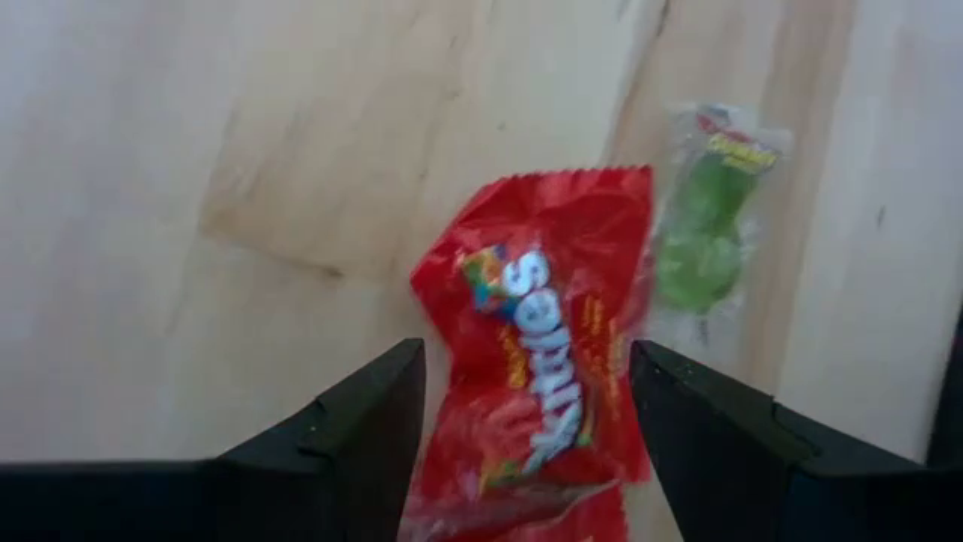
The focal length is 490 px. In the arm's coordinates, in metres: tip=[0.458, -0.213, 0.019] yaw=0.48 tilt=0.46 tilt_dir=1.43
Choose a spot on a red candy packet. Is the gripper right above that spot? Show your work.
Red candy packet: pixel (530, 288)
Going straight down, the gripper lands at: (530, 360)
Offset right in the picture ~ -0.001 m
Offset up in the picture ~ 0.016 m
Picture right, in the arm's axes = (cos(yaw), sin(yaw)) = (cos(0.48), sin(0.48)) = (0.887, 0.462)
Picture up, in the arm's axes = (-sin(yaw), cos(yaw)) = (-0.462, 0.887)
Move = offset right * picture right + offset up * picture up = -0.001 * (0.887, 0.462) + 0.016 * (-0.462, 0.887) = (-0.008, 0.014) m
Target = tip + move = (0.458, -0.213) + (-0.008, 0.014) = (0.450, -0.199) m
Distance to move = sqrt((-0.008)**2 + 0.014**2) = 0.016 m
Lined up (within 0.02 m)? 0.016 < 0.02, so yes
